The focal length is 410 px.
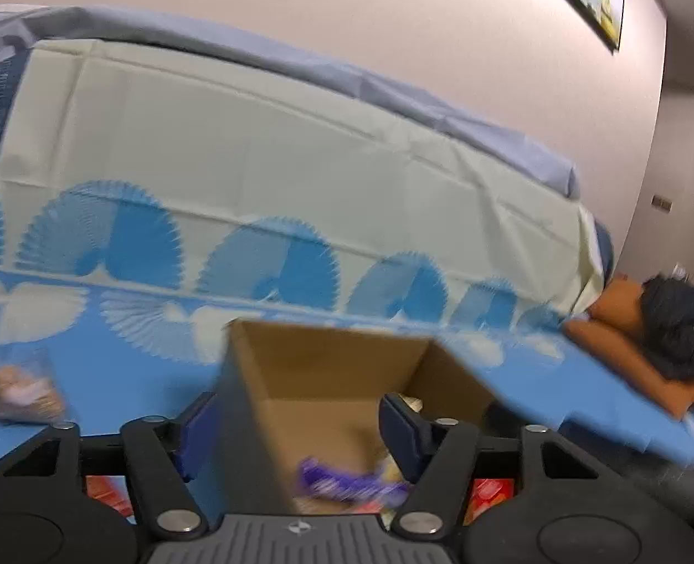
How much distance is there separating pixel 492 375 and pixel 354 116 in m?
0.57

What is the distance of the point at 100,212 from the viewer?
0.53 m

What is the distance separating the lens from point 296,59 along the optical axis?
665 millimetres

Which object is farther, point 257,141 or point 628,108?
point 628,108

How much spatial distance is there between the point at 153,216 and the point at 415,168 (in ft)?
1.71

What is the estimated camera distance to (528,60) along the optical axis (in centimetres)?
105.5

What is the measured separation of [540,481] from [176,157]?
637mm

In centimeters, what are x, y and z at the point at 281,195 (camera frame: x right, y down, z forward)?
(-11.0, -14.7, 68.5)

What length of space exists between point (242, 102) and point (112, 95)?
8.45 inches

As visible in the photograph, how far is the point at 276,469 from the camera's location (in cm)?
24.3

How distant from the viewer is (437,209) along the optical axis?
34.40 inches

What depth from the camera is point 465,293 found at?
0.97m

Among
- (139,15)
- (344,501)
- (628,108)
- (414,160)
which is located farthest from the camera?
(628,108)

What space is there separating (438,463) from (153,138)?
0.62 m

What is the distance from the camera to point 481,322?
1028 mm

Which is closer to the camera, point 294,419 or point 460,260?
point 294,419

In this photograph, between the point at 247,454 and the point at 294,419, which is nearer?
the point at 247,454

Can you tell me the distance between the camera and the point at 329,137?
0.71m

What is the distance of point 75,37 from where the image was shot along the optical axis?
462mm

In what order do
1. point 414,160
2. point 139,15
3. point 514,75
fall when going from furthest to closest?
point 514,75 → point 414,160 → point 139,15

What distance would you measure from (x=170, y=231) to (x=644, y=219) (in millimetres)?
2546

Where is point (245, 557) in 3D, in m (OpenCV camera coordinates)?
(-0.014, 0.039, 0.048)

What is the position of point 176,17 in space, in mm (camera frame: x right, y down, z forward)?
(-269, -450, 543)
